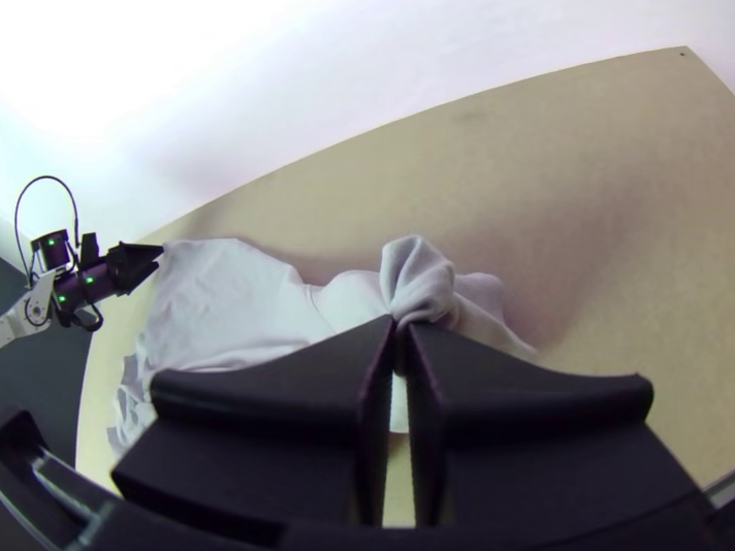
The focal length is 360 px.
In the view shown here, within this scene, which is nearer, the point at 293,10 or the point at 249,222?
the point at 293,10

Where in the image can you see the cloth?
[418, 280]

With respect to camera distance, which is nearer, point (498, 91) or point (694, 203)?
point (694, 203)

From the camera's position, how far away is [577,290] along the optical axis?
22.6 centimetres

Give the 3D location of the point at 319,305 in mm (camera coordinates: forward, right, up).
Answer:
(322, -44, -28)

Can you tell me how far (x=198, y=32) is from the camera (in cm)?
31.8

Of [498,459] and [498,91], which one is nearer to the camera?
[498,459]

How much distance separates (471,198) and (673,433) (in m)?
0.262

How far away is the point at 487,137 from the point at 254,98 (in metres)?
0.302

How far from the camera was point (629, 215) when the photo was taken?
0.726 ft

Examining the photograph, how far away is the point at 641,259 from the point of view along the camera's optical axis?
20.5 cm

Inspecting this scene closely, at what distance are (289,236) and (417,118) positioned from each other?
21.1 cm

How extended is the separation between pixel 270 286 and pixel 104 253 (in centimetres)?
76.9

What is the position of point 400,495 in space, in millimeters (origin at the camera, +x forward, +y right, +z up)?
(222, 19, -162)

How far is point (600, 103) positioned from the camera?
0.888 ft

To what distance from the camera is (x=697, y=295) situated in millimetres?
170

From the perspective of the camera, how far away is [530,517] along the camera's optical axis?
2.8 centimetres

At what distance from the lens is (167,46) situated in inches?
12.99
